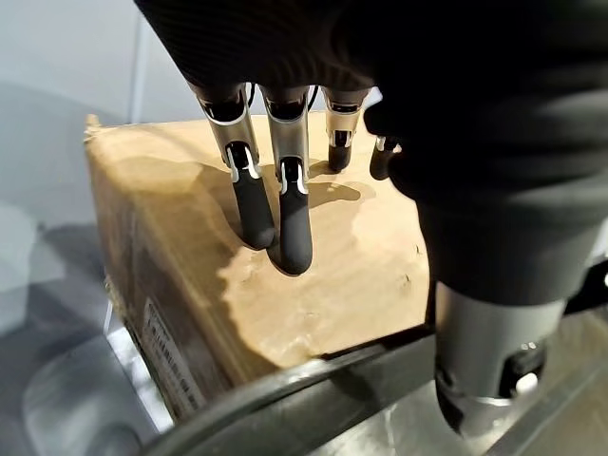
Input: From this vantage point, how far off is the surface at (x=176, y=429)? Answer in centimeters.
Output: 8.1 centimeters
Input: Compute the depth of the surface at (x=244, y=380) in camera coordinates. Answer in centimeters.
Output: 10.9 centimeters
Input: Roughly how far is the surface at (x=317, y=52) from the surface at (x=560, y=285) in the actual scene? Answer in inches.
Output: 2.8 inches
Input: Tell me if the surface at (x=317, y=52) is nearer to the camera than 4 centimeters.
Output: no
